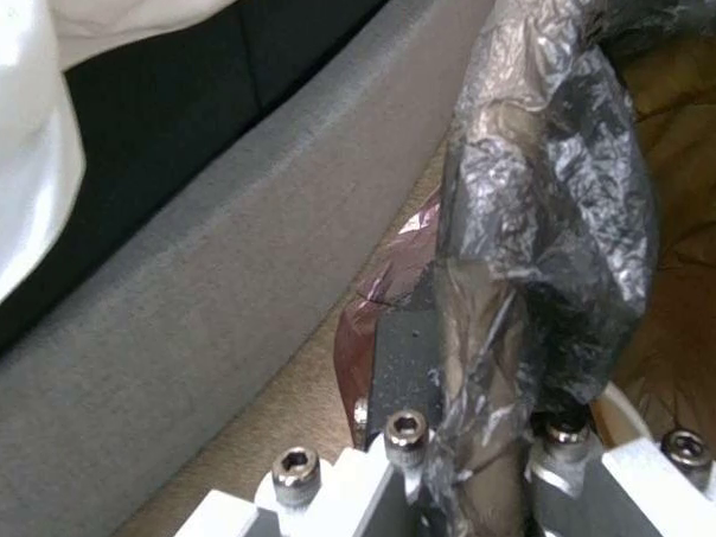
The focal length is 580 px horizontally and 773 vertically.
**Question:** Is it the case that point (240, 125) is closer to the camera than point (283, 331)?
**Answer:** Yep

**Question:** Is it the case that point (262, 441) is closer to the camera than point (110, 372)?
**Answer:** Nope

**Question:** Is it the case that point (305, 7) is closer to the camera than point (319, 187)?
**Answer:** Yep

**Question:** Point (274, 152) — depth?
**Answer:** Approx. 564 mm

